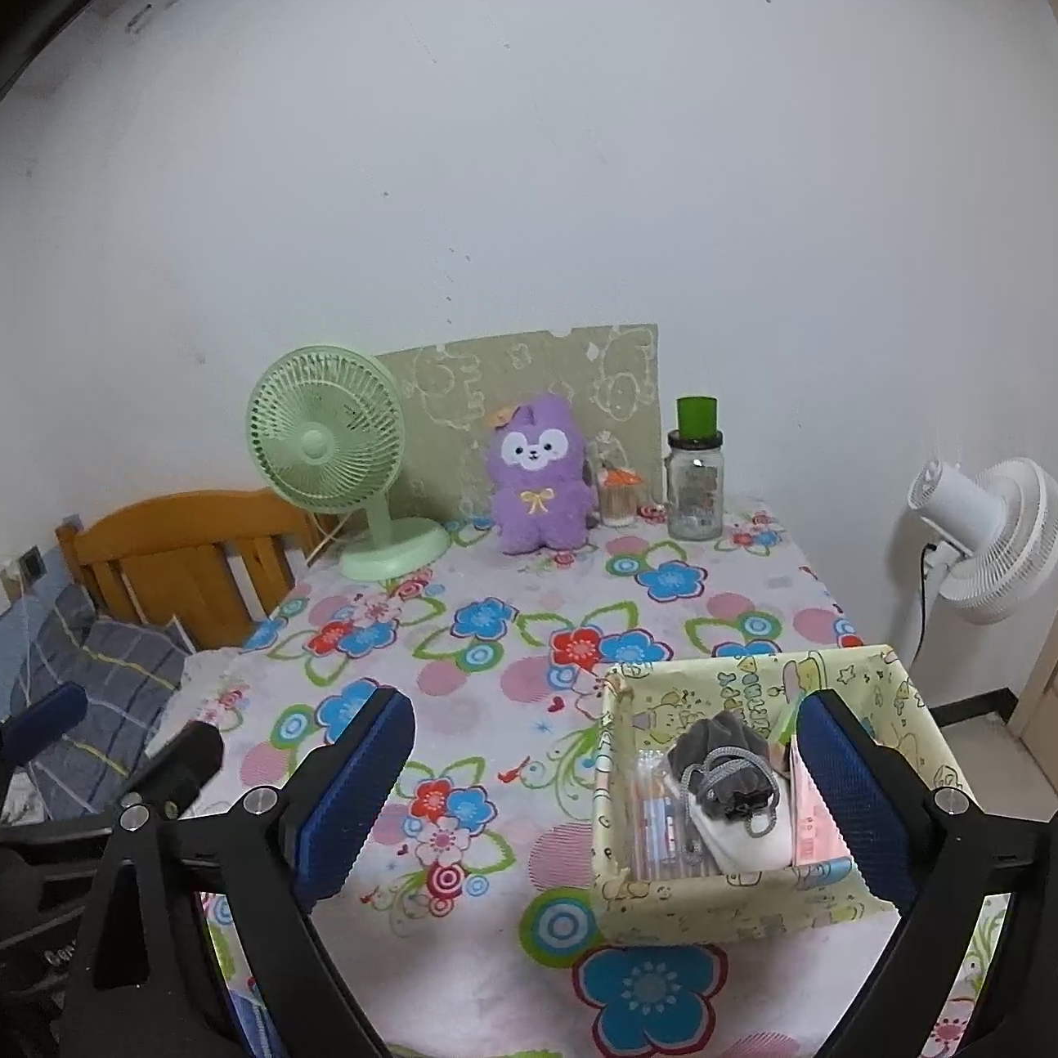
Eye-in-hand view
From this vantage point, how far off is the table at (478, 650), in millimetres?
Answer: 495
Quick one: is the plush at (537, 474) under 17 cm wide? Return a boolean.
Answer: true
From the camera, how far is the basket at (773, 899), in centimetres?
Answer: 18
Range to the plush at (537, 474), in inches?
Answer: 26
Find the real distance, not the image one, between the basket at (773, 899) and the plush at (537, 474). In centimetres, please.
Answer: 56
